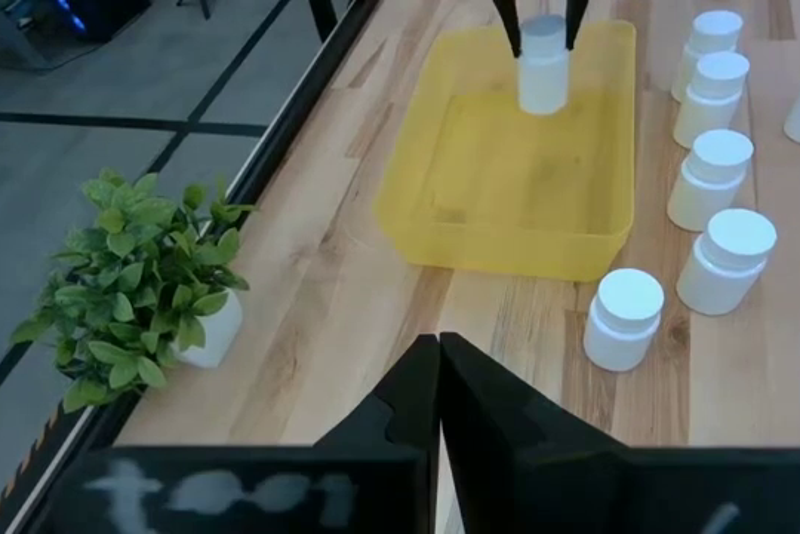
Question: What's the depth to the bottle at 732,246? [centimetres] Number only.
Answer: 28.2

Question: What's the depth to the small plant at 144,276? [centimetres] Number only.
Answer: 31.8

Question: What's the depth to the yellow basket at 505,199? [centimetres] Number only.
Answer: 43.0

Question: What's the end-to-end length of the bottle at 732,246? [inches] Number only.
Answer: 3.0

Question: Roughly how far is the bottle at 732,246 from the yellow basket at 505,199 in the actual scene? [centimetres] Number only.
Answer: 18.7

